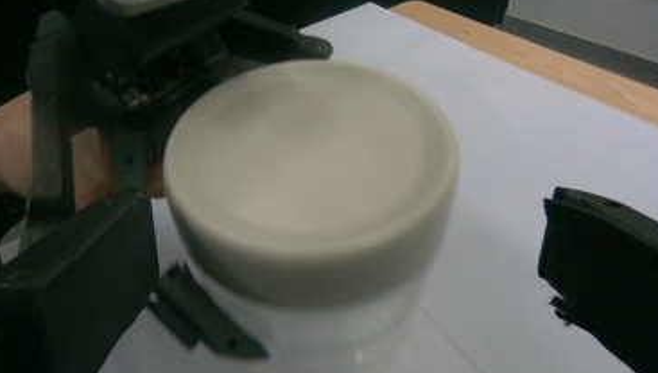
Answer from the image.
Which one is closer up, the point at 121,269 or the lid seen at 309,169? The point at 121,269.
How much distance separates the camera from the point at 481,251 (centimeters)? 29.4 centimeters.
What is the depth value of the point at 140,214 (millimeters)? 79 millimeters.
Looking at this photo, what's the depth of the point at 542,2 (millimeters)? 1804 millimeters.
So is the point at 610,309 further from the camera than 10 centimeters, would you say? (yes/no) No.
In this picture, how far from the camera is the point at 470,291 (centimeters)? 27.3 centimeters.
